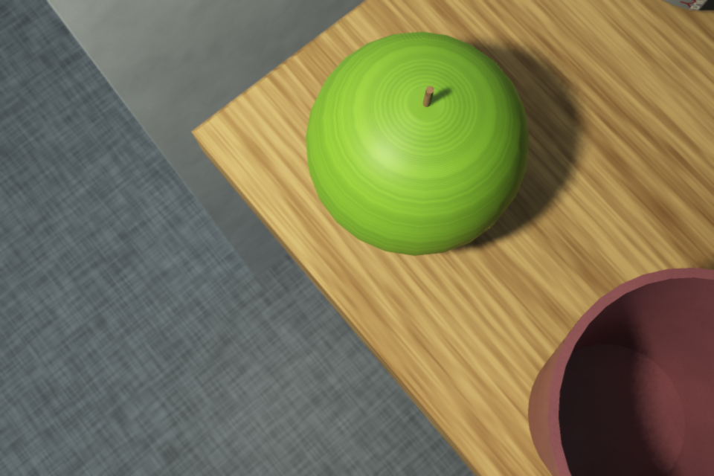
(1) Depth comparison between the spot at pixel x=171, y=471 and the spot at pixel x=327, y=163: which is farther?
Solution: The spot at pixel x=171, y=471
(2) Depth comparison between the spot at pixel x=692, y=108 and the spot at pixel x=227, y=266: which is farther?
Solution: The spot at pixel x=227, y=266
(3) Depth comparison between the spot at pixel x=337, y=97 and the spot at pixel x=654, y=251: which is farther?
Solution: The spot at pixel x=654, y=251
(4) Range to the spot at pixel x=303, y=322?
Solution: 1102 millimeters
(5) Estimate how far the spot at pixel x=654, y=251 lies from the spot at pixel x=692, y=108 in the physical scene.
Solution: 67 millimeters
